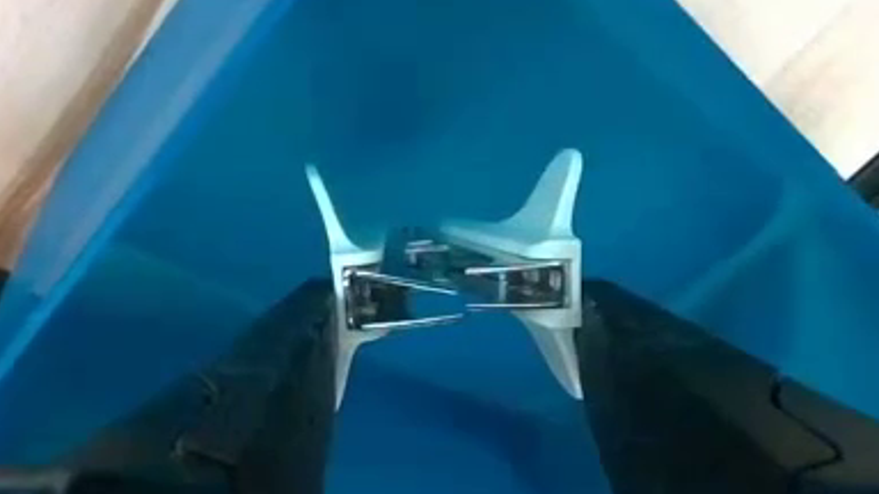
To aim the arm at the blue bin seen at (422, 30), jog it 0.003 metres left and 0.033 metres up.
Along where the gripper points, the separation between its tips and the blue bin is 0.059 metres.
